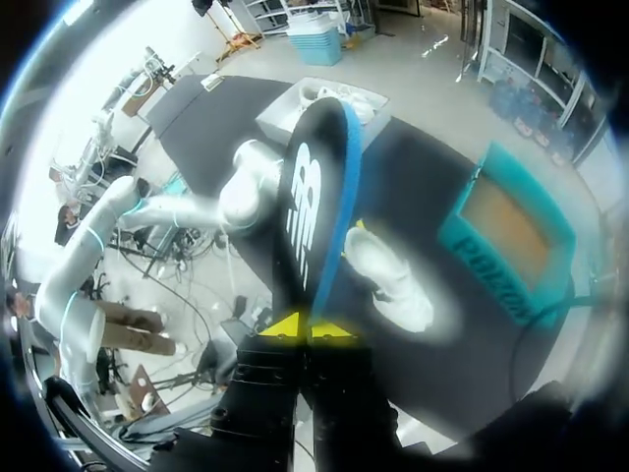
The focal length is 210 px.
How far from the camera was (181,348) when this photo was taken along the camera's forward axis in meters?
1.453

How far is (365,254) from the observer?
440mm

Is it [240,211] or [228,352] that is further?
[228,352]

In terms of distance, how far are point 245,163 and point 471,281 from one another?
0.661 m

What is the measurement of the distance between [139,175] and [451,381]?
4.328m

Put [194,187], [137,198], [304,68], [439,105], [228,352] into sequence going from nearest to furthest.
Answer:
[137,198] → [194,187] → [228,352] → [439,105] → [304,68]

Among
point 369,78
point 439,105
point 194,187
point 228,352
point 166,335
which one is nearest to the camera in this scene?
point 194,187

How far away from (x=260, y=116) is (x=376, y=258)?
2.024 ft

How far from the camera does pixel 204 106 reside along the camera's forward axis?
1022 millimetres

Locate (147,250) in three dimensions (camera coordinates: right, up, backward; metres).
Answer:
(-1.527, -0.113, -1.559)

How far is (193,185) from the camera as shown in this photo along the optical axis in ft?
2.644

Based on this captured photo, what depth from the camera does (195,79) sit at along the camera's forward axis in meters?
1.349

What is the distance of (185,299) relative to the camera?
5.248 feet

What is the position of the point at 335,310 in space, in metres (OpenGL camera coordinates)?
(0.071, -0.182, -0.501)

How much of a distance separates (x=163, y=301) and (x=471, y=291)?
235.9 centimetres

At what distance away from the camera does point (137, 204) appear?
0.461m

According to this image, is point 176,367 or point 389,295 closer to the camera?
point 389,295

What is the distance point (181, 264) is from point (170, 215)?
145.3 centimetres

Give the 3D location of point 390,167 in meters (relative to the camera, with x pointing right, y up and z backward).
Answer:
(0.246, 0.209, -0.554)

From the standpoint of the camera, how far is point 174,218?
0.503 m

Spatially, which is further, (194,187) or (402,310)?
(194,187)

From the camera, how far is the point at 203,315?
58.73 inches

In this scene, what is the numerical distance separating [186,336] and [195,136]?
164.3cm
